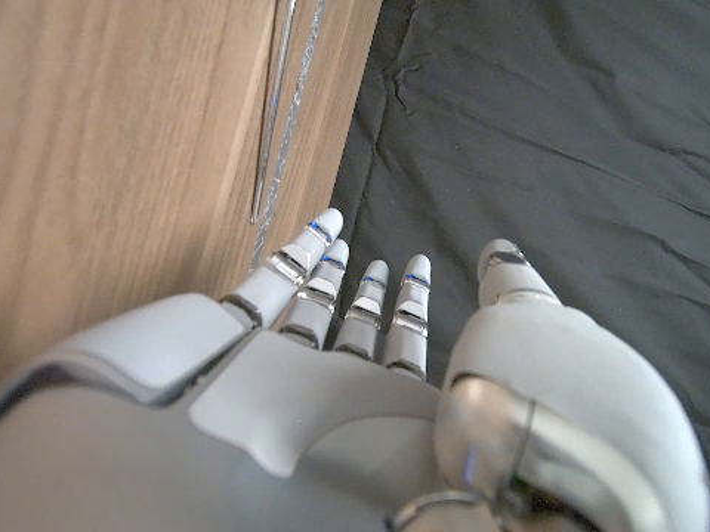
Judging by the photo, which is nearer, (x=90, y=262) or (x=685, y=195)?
(x=90, y=262)

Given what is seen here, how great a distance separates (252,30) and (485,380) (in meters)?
0.222

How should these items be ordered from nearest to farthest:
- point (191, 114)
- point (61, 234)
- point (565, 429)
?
1. point (565, 429)
2. point (61, 234)
3. point (191, 114)

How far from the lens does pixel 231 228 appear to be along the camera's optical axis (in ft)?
0.772

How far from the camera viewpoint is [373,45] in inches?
22.61

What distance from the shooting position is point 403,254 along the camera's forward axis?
552 millimetres

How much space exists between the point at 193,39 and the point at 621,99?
0.743 meters

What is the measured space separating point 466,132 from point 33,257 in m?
0.587

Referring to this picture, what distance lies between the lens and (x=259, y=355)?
0.234ft

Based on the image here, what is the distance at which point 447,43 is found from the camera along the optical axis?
0.581 meters

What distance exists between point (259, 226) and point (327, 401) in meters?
0.237

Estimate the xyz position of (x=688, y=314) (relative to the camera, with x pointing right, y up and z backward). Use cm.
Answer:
(61.6, -8.2, -55.9)

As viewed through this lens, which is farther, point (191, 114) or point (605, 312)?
point (605, 312)

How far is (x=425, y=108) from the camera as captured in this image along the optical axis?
0.570 meters

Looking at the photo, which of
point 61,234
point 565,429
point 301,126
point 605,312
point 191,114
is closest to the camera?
point 565,429

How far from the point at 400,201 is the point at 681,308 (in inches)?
21.67

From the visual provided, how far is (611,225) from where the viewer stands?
0.567m

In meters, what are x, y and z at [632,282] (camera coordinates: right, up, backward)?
(0.504, -0.029, -0.560)

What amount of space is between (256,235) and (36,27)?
0.619 ft

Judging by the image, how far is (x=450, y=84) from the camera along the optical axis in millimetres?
575

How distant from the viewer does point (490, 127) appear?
22.54 inches

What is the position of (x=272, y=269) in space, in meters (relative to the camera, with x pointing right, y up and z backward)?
(-0.028, -0.001, -0.117)

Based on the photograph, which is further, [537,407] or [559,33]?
[559,33]
